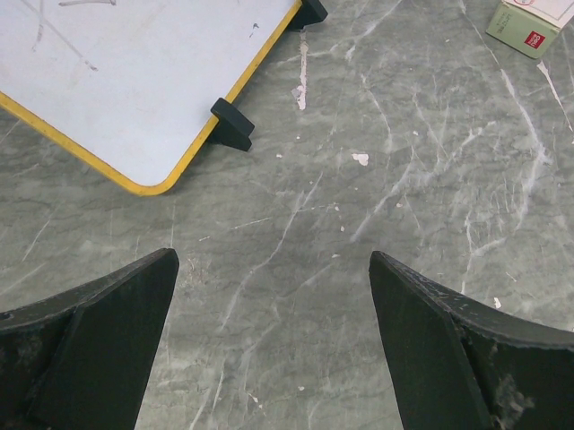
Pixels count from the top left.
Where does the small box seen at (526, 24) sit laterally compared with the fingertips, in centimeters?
right: 21
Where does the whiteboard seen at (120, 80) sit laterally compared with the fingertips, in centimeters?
left: 11
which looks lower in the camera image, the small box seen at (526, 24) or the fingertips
the fingertips
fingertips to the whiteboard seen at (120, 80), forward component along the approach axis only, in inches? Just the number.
5
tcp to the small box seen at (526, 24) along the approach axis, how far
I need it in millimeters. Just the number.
249
